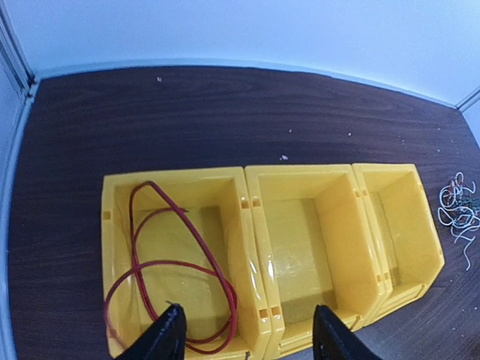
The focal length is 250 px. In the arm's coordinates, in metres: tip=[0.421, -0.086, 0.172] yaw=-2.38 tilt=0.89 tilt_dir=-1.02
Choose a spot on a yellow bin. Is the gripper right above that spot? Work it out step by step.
Yellow bin: pixel (317, 258)
Spot straight below the gripper: (209, 305)
Offset right in the picture ≈ 0.127 m
Offset up in the picture ≈ 0.055 m
Picture right, in the arm's axes = (cos(yaw), sin(yaw)) = (cos(-2.38), sin(-2.38)) = (-0.724, -0.690)
Picture up, in the arm's axes = (-sin(yaw), cos(yaw)) = (0.690, -0.724)
Move = offset right × picture right + offset up × picture up = 0.127 × (-0.724, -0.690) + 0.055 × (0.690, -0.724) = (-0.054, -0.127) m
Target = tip + move = (0.421, -0.086) + (-0.054, -0.127) = (0.367, -0.213) m
Length of the move = √((-0.054)² + (-0.127)²) = 0.138 m
Lined up (within 0.02 m)? 0.138 ≥ 0.02, so no
